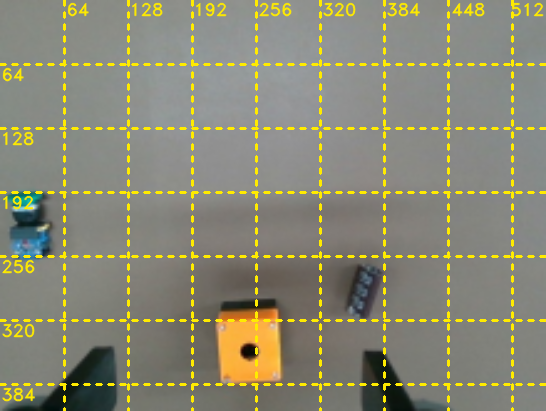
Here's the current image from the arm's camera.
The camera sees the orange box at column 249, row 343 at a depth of 0.511 meters.
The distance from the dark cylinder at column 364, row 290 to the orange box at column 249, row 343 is 0.156 meters.
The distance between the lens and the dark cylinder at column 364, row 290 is 0.524 meters.
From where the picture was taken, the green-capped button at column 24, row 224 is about 0.499 meters away.
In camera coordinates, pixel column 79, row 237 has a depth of 0.529 meters.
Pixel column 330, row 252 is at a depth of 0.543 meters.
